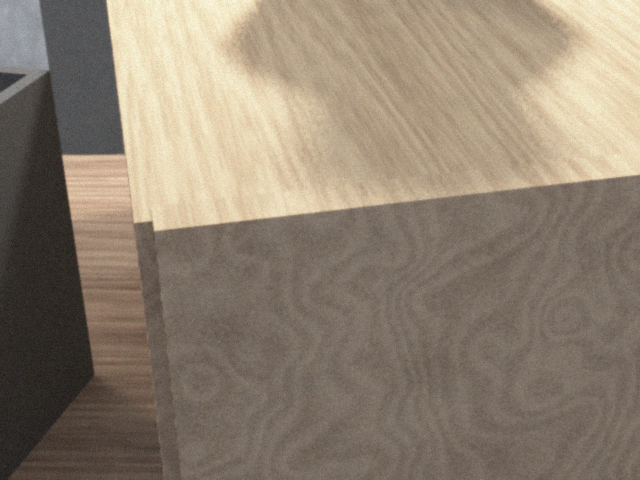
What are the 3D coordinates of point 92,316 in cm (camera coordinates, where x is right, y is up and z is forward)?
(-13.1, -4.4, 66.5)

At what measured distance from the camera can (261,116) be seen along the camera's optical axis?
0.866 feet

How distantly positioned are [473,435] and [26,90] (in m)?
0.328

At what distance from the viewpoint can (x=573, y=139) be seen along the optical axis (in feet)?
0.811

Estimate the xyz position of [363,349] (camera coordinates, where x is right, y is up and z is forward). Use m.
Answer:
(0.009, -0.022, 0.236)

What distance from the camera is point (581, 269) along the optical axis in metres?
0.238

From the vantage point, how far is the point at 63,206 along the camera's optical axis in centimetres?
56.0

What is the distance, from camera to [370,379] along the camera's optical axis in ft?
0.789

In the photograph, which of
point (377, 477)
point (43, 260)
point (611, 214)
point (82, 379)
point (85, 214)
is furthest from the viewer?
point (85, 214)

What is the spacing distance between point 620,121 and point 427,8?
9.4 centimetres

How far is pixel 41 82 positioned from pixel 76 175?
313 millimetres

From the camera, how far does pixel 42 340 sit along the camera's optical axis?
55.5 cm

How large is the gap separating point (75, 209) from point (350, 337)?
1.903 feet

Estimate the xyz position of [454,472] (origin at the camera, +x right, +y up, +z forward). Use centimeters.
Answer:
(3.0, -5.2, 25.7)

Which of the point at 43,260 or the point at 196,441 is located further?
the point at 43,260

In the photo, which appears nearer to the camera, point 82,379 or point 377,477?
point 377,477

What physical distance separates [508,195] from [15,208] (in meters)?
0.340

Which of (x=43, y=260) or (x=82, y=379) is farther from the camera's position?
(x=82, y=379)

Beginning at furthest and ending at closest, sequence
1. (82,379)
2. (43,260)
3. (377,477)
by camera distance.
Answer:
1. (82,379)
2. (43,260)
3. (377,477)

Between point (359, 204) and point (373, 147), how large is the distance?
0.092 feet

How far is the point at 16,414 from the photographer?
0.540 metres

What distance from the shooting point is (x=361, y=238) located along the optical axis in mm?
224

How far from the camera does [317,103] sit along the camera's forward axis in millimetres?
270
